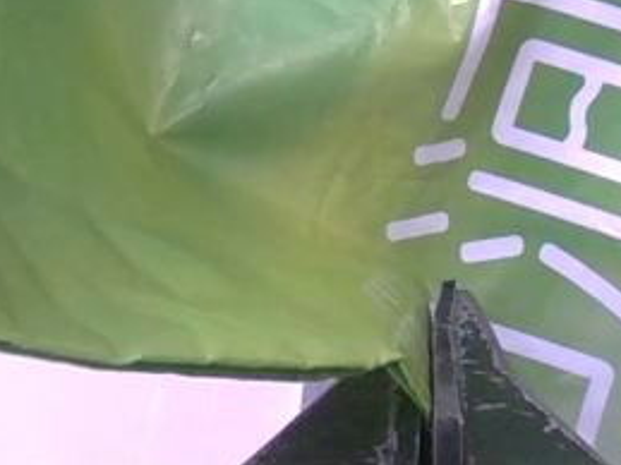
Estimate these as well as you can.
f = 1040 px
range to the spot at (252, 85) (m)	0.137
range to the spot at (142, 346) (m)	0.137
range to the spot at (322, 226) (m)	0.143
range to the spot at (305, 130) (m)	0.138
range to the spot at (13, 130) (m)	0.141
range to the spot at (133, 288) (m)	0.140
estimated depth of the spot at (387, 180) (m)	0.141
